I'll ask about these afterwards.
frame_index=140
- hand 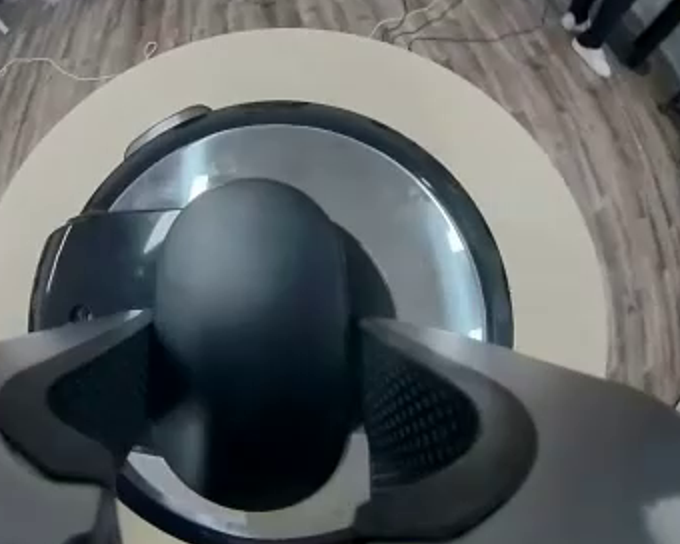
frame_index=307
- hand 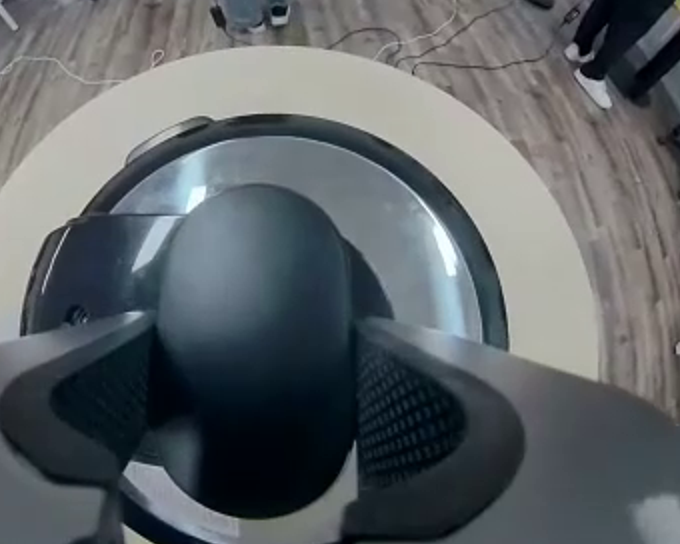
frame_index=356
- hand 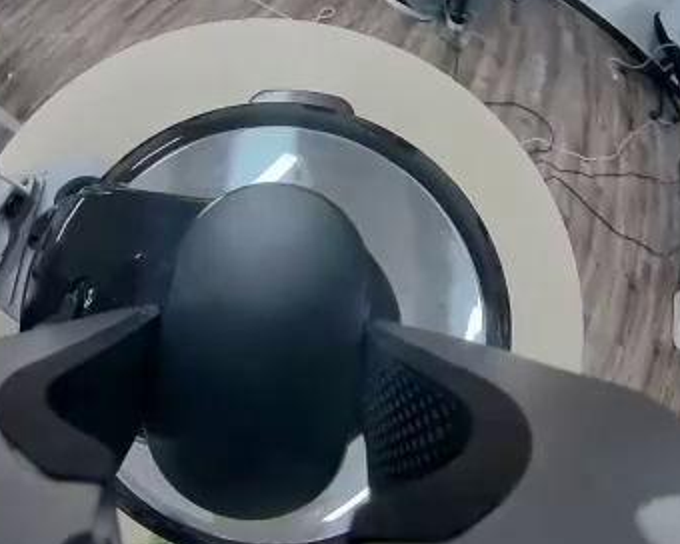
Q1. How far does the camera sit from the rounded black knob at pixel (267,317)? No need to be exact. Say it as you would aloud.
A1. Ten centimetres

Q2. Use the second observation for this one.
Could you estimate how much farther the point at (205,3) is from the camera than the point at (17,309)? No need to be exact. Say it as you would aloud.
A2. Ninety-one centimetres

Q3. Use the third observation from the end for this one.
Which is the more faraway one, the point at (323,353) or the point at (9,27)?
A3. The point at (9,27)

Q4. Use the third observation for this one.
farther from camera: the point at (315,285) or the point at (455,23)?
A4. The point at (455,23)

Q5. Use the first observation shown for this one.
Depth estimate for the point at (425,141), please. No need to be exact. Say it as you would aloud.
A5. Forty-one centimetres

